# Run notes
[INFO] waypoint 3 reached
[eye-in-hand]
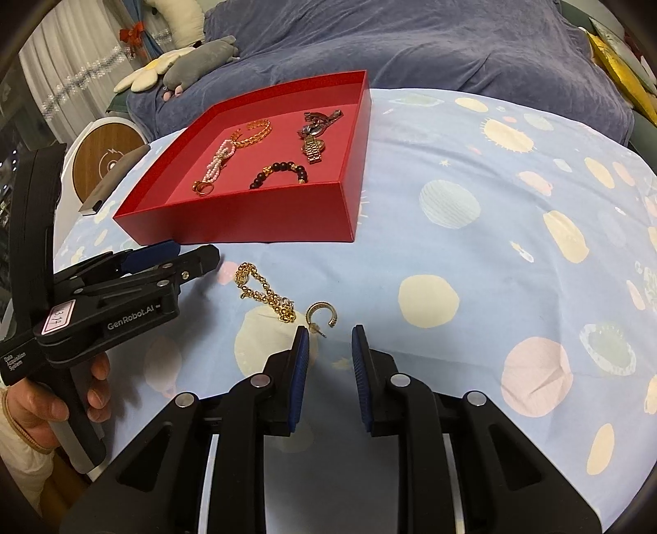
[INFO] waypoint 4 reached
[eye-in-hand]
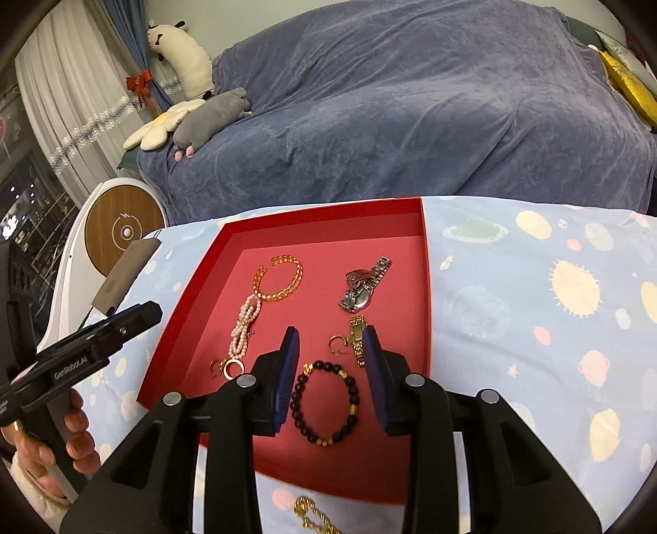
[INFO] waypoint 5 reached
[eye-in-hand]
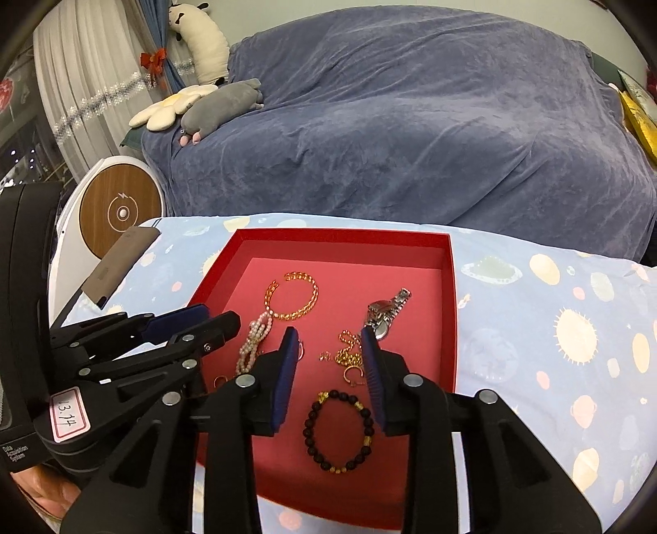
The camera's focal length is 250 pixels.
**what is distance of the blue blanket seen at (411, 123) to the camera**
59 cm

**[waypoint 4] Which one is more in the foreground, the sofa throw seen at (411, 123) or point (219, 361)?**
Point (219, 361)

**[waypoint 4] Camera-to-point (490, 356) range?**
15 cm

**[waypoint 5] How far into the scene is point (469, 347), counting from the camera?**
19 cm

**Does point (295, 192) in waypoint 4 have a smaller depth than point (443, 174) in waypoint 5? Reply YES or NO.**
NO

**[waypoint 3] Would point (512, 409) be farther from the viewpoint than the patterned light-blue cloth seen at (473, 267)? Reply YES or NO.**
NO

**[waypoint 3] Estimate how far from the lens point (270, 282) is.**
16 cm

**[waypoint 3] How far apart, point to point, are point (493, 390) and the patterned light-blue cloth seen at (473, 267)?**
7 cm

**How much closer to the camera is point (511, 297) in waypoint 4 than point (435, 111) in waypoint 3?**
7 cm

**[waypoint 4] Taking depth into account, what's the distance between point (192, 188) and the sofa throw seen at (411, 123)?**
89 cm

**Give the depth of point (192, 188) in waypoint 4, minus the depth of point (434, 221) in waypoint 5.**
27 cm

